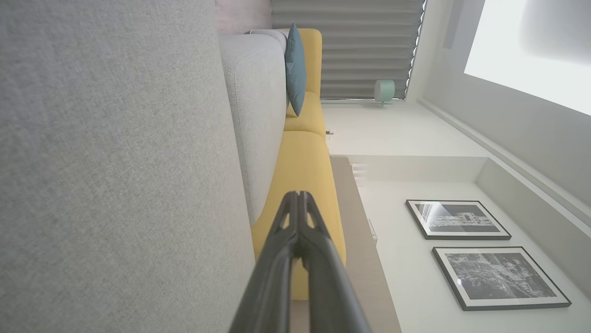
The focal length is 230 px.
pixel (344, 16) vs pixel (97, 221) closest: pixel (97, 221)
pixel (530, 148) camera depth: 187cm
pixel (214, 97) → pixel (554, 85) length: 276cm
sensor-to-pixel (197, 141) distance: 26cm
